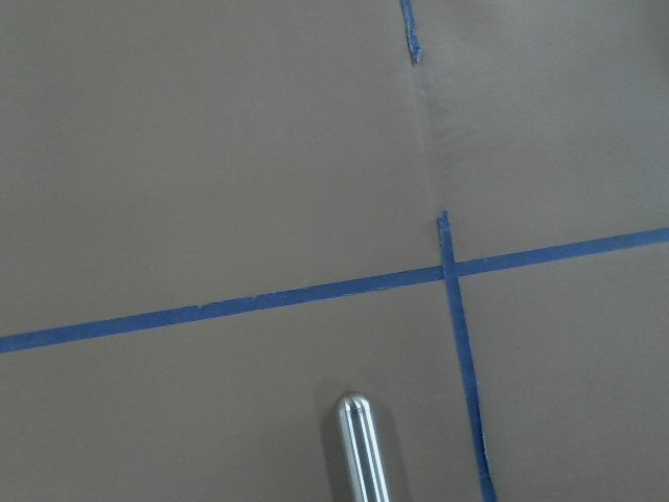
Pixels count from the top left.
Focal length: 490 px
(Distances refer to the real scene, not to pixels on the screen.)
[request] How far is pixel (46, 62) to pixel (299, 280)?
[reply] From pixel (46, 62) to pixel (299, 280) it is 21.5 centimetres.
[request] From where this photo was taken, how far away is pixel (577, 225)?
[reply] Relative to the camera, pixel (577, 225) sits at a depth of 34.3 centimetres.
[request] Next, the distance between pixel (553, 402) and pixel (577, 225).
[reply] Measured point to point, pixel (553, 402) and pixel (577, 225) are 12.4 centimetres apart.
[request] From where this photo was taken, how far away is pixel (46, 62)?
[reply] Pixel (46, 62) lies at roughly 31.2 centimetres from the camera.
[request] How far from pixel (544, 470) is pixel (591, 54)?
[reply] Taking depth into account, pixel (591, 54) and pixel (544, 470) are 29.7 centimetres apart.
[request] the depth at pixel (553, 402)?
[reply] Along the camera's viewing axis, pixel (553, 402) is 32.9 centimetres out.
